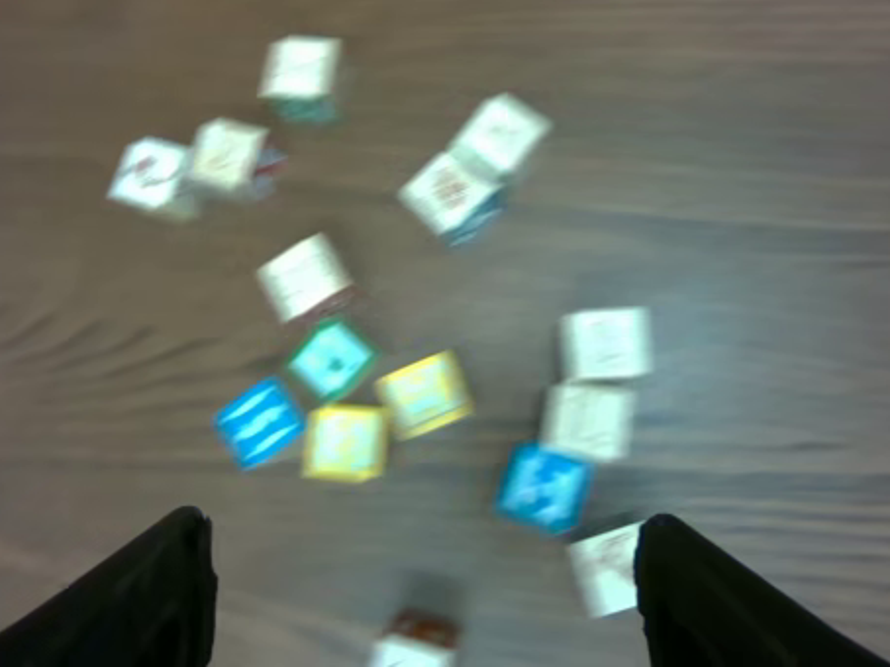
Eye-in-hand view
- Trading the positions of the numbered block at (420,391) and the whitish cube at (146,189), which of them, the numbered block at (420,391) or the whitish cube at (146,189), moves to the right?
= the whitish cube
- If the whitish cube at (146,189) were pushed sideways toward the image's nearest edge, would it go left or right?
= left
